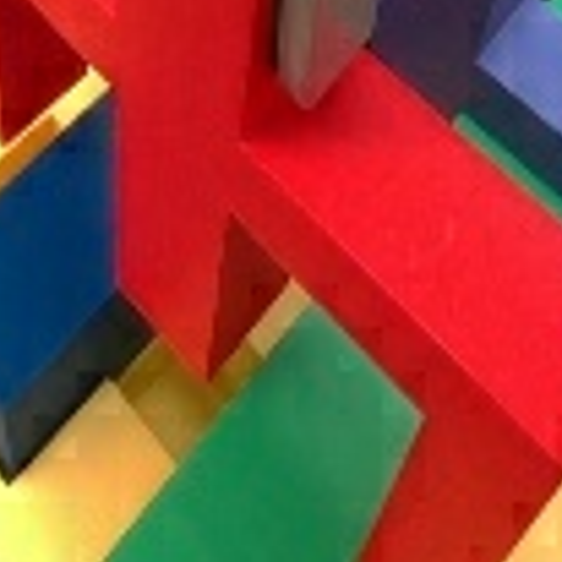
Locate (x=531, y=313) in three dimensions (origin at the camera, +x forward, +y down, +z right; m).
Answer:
(0.136, 0.003, 0.038)

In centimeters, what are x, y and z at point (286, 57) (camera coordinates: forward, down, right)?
(13.2, -2.6, 0.1)

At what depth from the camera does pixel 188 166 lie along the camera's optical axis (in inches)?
6.10

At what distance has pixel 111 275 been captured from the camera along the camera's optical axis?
0.679 ft

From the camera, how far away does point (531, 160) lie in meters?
0.238

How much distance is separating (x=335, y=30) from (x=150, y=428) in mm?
137

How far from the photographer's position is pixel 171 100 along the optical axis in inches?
5.83

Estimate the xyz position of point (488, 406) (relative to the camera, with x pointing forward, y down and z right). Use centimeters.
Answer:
(13.0, 1.3, 3.0)

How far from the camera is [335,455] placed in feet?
0.648

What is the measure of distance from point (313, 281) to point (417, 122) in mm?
27

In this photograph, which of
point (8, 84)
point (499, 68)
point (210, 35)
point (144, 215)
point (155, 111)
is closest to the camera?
point (210, 35)

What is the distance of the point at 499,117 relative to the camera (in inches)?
9.39

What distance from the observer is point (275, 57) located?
0.447 feet

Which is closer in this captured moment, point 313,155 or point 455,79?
point 313,155

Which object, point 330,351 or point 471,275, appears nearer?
point 471,275

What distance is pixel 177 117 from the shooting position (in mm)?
149

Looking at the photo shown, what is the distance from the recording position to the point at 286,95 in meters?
0.145

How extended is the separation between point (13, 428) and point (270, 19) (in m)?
0.106

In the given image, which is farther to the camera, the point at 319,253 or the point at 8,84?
the point at 8,84

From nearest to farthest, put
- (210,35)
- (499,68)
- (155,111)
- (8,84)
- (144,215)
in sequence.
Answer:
(210,35) < (155,111) < (144,215) < (8,84) < (499,68)
